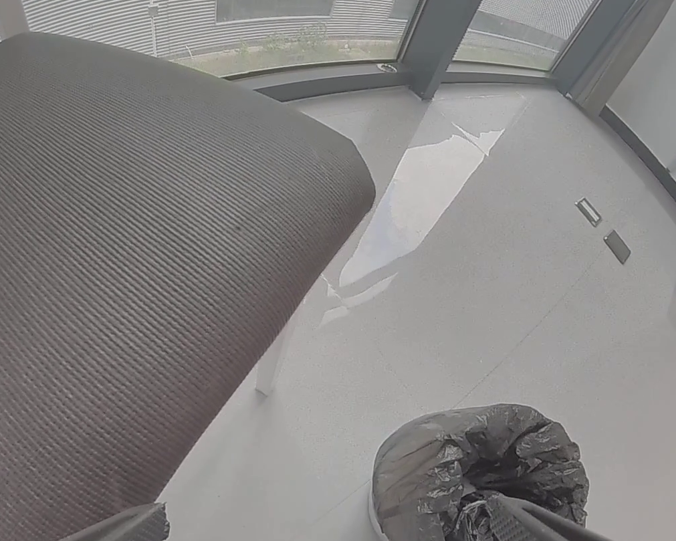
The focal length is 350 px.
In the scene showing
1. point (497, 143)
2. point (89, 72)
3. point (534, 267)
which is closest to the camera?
point (89, 72)

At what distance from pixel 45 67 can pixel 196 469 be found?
50.5 cm

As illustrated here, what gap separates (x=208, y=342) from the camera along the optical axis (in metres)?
0.110

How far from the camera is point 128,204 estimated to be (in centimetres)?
12.7

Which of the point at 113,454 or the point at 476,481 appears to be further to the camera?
the point at 476,481

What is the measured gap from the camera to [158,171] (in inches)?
5.53

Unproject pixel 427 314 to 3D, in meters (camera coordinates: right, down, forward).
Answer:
(0.185, 0.087, 0.699)

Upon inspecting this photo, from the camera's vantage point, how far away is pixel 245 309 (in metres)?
0.122

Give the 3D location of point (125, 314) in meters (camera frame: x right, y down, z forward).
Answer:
(-0.071, 0.013, 0.103)

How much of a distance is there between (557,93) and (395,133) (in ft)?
5.629

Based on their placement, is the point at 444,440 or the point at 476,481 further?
the point at 476,481

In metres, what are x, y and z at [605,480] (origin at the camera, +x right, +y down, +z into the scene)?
(0.643, 0.455, 0.593)

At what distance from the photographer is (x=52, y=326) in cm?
9.4

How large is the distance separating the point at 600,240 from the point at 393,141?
0.829 meters

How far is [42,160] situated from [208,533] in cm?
49.8

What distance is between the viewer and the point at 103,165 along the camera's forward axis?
0.136 meters

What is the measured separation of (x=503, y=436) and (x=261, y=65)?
1046mm

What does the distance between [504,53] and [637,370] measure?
1567 mm

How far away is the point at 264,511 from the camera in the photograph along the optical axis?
1.381ft

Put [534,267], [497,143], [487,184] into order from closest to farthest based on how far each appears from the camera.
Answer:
[534,267] → [487,184] → [497,143]

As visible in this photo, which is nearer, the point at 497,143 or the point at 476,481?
the point at 476,481

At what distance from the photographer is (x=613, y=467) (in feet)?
2.026

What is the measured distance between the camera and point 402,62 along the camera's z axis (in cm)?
120.6
